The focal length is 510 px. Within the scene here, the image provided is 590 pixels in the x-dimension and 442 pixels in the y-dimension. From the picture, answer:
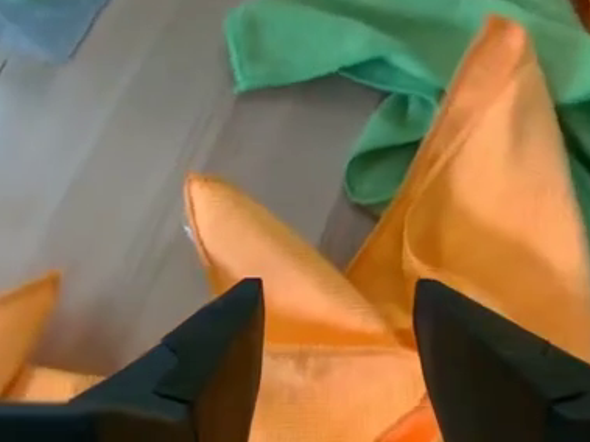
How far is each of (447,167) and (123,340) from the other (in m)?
0.176

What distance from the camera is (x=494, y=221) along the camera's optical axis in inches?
8.90

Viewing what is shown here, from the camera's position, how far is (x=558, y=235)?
0.215 meters

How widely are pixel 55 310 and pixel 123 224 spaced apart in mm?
54

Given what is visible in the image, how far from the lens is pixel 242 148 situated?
270mm

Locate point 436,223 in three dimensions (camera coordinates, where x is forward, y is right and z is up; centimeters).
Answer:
(23.5, 6.6, -0.1)

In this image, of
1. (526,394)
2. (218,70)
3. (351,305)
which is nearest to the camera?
(526,394)

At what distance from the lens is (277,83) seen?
26.6 centimetres

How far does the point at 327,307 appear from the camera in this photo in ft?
0.690

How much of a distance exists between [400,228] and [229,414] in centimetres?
17.6

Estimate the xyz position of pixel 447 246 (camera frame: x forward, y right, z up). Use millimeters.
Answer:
(234, 71, -12)

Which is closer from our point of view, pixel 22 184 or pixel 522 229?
pixel 522 229

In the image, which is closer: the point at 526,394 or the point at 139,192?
the point at 526,394

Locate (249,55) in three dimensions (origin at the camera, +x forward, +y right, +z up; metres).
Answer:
(0.266, -0.024, 0.088)

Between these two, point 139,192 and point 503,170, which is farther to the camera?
point 139,192

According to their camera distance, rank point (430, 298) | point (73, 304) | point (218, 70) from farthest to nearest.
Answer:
point (218, 70) → point (73, 304) → point (430, 298)

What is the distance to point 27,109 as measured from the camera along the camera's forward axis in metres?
0.284

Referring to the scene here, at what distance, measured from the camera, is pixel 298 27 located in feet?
0.855

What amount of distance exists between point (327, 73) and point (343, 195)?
71mm

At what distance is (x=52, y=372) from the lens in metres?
0.217

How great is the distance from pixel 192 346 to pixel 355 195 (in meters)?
0.189

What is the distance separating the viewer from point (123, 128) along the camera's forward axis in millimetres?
277

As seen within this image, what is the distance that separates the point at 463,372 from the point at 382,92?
21.6 cm
